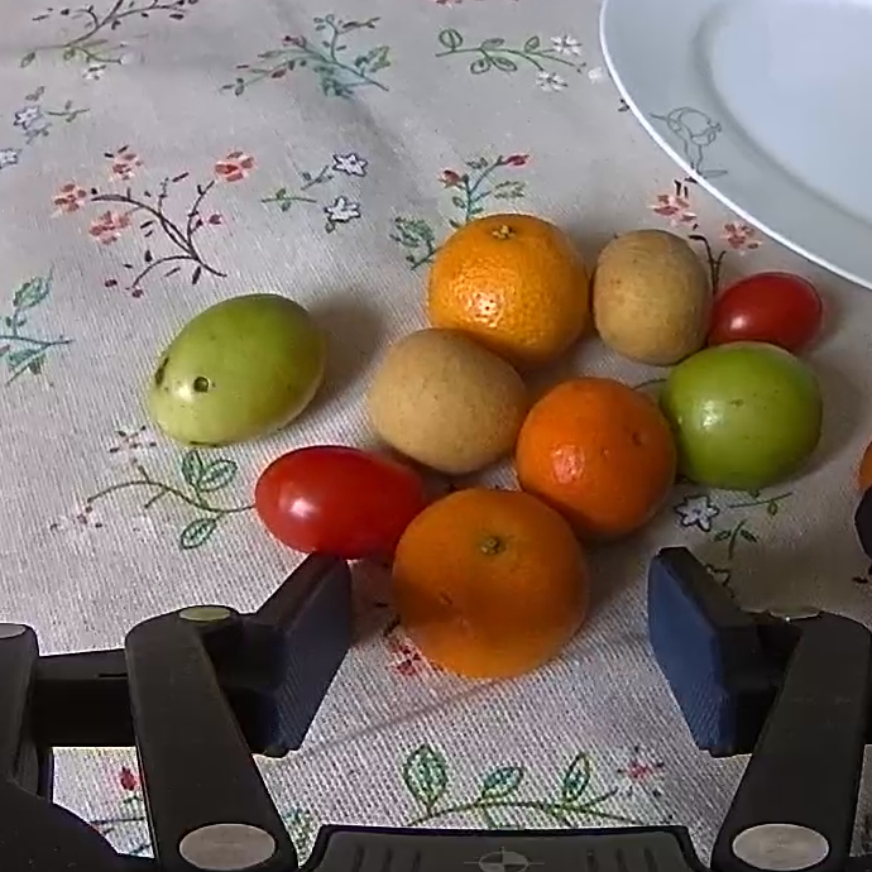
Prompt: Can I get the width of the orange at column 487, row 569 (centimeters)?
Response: About 3.2 centimeters, judging by the image.

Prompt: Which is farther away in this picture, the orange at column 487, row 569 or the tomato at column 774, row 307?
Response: The tomato is more distant.

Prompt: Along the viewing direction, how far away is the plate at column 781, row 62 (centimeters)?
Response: The camera is 28.7 centimeters from the plate at column 781, row 62.

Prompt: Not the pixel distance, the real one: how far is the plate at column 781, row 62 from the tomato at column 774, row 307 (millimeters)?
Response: Straight line: 122 millimeters.

